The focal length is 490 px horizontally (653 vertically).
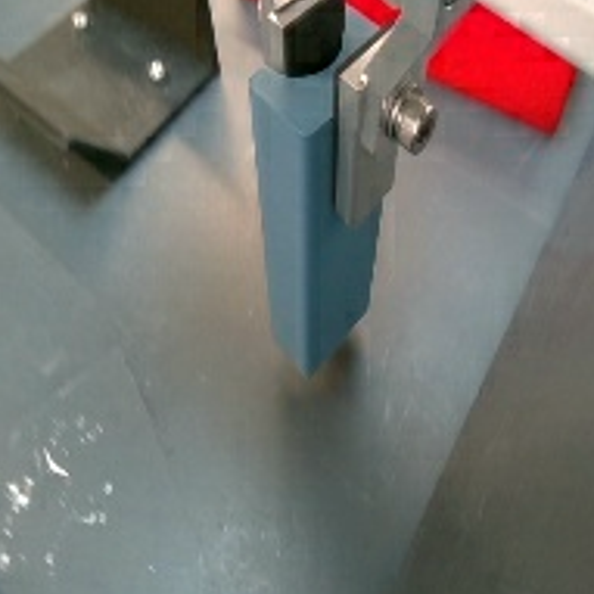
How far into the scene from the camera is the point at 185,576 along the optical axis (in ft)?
0.61

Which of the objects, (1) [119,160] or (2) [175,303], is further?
(1) [119,160]

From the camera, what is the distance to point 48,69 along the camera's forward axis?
12.14 inches

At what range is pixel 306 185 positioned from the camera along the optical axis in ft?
0.46

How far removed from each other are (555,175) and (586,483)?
156mm

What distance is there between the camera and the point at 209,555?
0.19 m

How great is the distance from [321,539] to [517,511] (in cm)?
7.2

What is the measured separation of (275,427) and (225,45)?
20.6cm

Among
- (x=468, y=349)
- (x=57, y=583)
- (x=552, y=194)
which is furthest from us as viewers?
(x=552, y=194)

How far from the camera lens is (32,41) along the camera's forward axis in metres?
0.32

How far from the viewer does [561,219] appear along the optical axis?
22.8cm

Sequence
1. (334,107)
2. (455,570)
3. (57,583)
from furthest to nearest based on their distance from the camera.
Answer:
(57,583)
(455,570)
(334,107)

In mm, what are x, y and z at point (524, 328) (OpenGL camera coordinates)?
(96, -10, -202)

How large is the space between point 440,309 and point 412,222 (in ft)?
0.13

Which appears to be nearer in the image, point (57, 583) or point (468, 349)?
point (57, 583)

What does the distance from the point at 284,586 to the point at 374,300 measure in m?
0.10

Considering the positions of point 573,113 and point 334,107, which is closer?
point 334,107

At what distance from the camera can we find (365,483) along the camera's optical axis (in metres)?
0.20

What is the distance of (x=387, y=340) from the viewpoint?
0.723 ft

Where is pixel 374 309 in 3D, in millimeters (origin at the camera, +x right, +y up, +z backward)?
(37, -4, -227)

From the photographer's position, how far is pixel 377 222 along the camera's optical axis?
17.8 centimetres

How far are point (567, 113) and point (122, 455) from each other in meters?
0.27

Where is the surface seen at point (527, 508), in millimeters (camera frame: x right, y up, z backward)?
(72, -49, -151)
